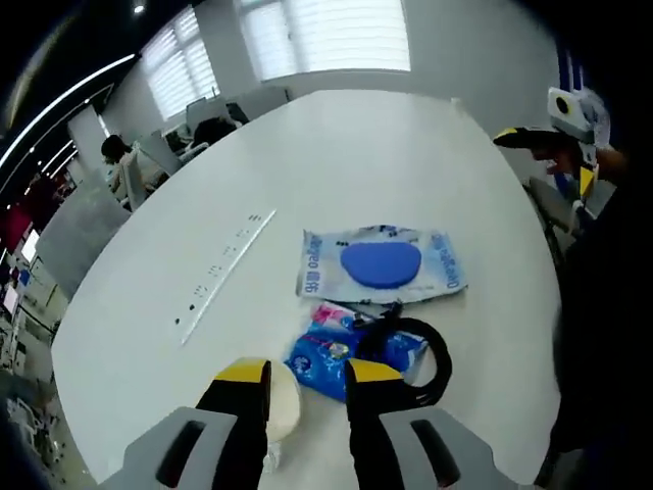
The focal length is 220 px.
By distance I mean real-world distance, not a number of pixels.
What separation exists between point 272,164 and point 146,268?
436 millimetres

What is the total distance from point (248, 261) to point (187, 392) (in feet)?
0.78

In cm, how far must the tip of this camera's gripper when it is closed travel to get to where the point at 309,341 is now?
11.6

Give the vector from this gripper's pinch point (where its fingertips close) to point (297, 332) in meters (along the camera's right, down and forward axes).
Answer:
(-0.022, 0.042, 0.140)

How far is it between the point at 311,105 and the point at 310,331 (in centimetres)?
116.0

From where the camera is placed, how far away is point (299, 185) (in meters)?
0.46

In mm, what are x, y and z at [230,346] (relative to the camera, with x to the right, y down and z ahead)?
(-121, 121, 268)

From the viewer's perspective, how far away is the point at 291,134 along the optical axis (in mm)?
690

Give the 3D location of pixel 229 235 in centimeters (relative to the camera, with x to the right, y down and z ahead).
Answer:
(-17.5, -4.8, 40.7)

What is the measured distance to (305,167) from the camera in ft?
1.66

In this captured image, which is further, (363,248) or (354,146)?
(354,146)

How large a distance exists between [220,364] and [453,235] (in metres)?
0.41

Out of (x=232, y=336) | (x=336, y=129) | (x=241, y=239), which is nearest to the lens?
(x=232, y=336)

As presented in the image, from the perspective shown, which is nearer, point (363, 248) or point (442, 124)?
point (363, 248)

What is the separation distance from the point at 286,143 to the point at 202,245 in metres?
0.44

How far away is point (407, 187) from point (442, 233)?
14.1 cm

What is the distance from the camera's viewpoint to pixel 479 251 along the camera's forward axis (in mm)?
278

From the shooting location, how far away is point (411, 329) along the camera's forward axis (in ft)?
0.73

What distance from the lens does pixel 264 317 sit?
0.940ft

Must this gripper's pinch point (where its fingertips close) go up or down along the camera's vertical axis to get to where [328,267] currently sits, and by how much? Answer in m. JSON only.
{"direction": "up", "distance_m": 0.039}

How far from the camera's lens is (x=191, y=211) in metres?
0.51

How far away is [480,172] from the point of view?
0.40 metres

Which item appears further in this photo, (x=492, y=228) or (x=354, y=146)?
(x=354, y=146)

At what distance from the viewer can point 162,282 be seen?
0.37 metres

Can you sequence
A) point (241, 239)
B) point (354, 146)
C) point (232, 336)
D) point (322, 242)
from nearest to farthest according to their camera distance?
point (232, 336) < point (322, 242) < point (241, 239) < point (354, 146)

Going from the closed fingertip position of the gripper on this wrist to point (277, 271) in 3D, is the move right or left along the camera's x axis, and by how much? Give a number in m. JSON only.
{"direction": "left", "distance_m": 0.059}

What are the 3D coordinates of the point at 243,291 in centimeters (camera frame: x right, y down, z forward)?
(-11.4, 4.9, 32.0)
